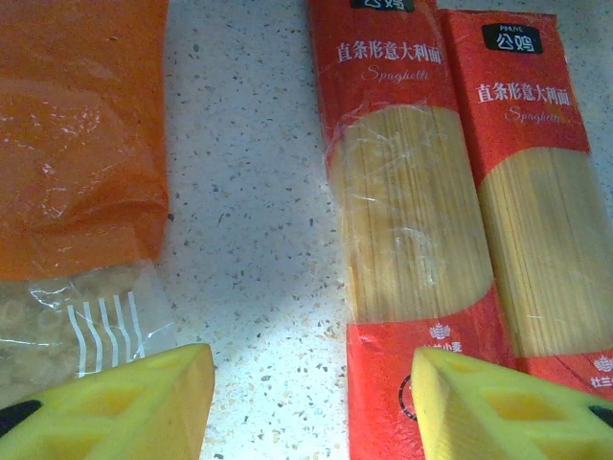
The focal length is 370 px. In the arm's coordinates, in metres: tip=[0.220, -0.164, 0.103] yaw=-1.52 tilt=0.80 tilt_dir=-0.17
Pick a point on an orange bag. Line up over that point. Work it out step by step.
Orange bag: pixel (77, 125)
Going straight down, the gripper lands at: (269, 355)
Offset right in the image ≈ -0.088 m
Offset up in the image ≈ 0.092 m
Image right, in the arm's axes = (cos(yaw), sin(yaw)) = (cos(-1.52), sin(-1.52)) = (0.051, -0.999)
Image up, in the arm's axes = (-sin(yaw), cos(yaw)) = (0.999, 0.051)
Move = offset right × image right + offset up × image up = -0.088 × (0.051, -0.999) + 0.092 × (0.999, 0.051) = (0.087, 0.093) m
Target = tip + move = (0.220, -0.164) + (0.087, 0.093) = (0.307, -0.071) m
Length of the move = √(0.087² + 0.093²) = 0.127 m
Lined up already (within 0.02 m)? 0.127 ≥ 0.02, so no
